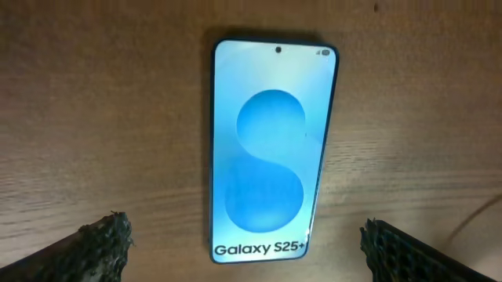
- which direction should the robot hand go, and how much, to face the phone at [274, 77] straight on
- Adjust 1.5 cm to the right and 4.0 cm up.
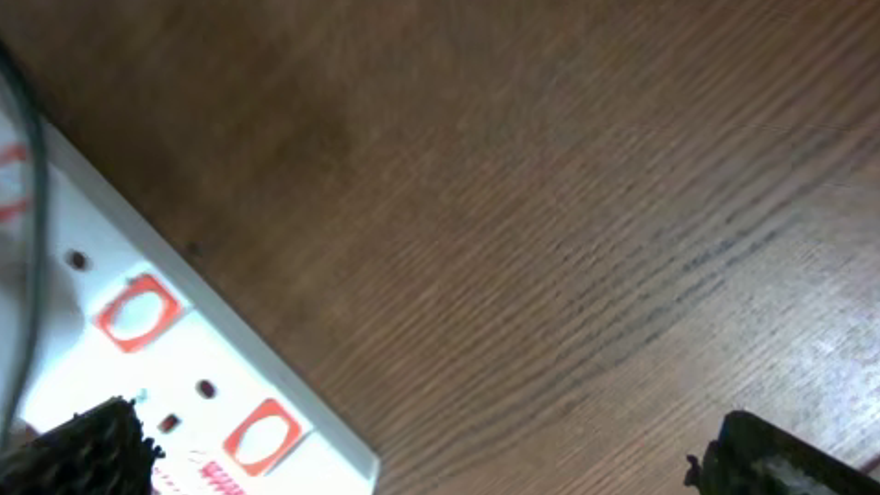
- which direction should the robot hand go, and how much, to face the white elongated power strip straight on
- Adjust 5.3 cm to the left and 8.2 cm down.
